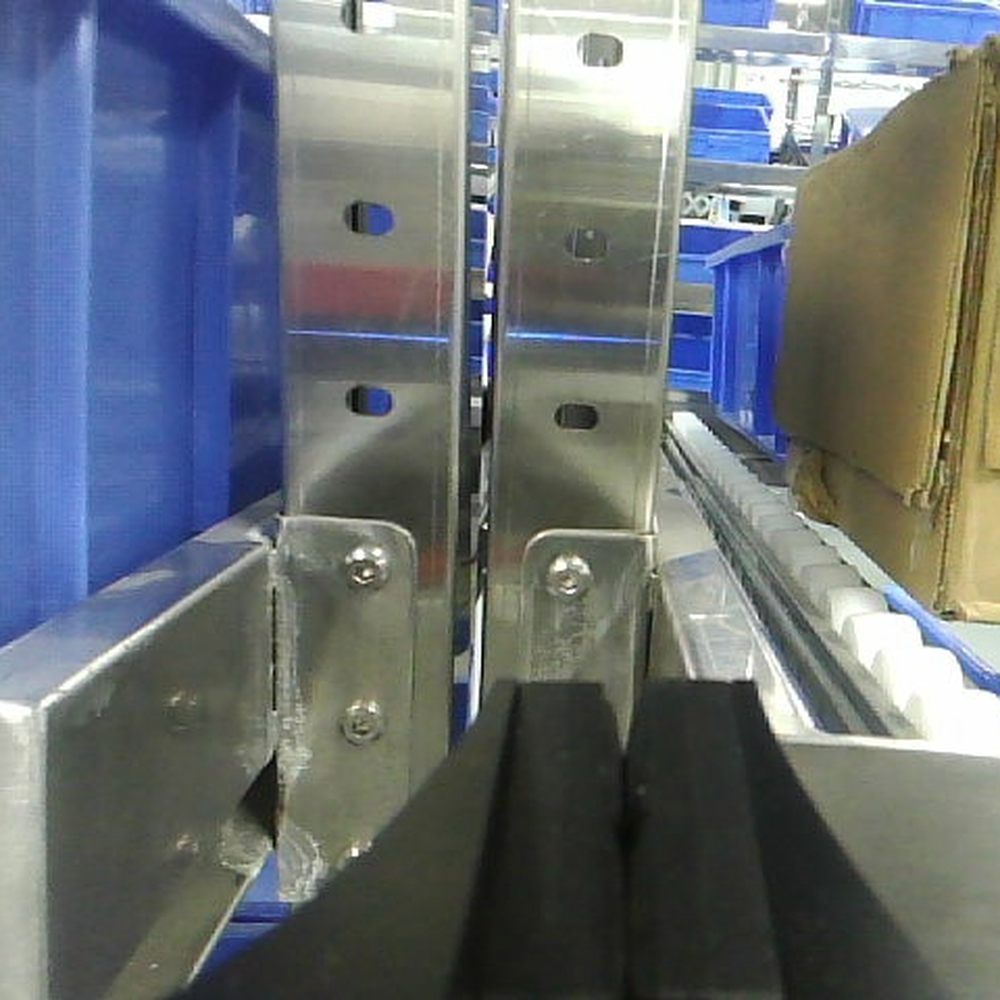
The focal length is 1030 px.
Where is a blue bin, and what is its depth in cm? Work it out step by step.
Position in the image: (746, 269)
Edge pixels: (745, 429), (749, 237)
Apparent span = √((749 - 745)² + (429 - 237)²) = 192 px
Actual span ≈ 16.6 cm
Distance = focal length × actual span / apparent span = 1030 × 16.6 / 192 = 89.1 cm
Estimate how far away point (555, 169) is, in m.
0.261
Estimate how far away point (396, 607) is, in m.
0.285
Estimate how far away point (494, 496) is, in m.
0.278
